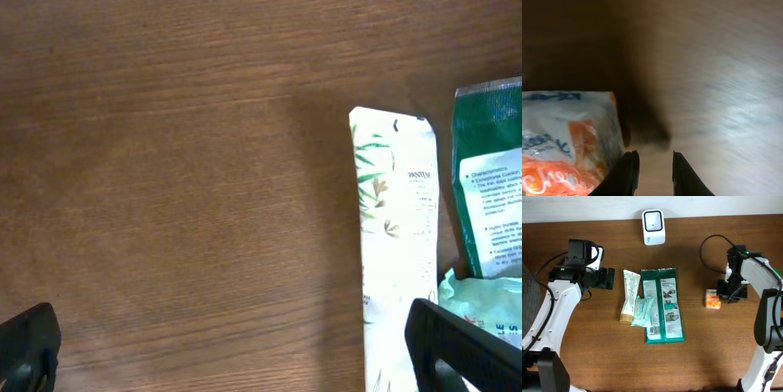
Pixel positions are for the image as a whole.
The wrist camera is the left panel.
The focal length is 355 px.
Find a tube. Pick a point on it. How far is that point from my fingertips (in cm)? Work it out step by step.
Where the fingertips would meet: pixel (231, 321), depth ≈ 9.5 cm
Tube: pixel (397, 219), depth ≈ 18.8 cm
Forward = object depth − fingertip depth = 18.8 − 9.5 = 9.3 cm
Right of the fingertips ≈ 8.8 cm
Down from the fingertips ≈ -2.1 cm
Total distance = √(forward² + right² + down²) = √(9.3² + 8.8² + (-2.1)²) = 13.0 cm
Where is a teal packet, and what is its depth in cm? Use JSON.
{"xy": [506, 305], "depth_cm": 20.4}
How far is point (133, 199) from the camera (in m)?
0.239
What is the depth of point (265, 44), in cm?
24.2
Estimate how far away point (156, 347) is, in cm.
23.4
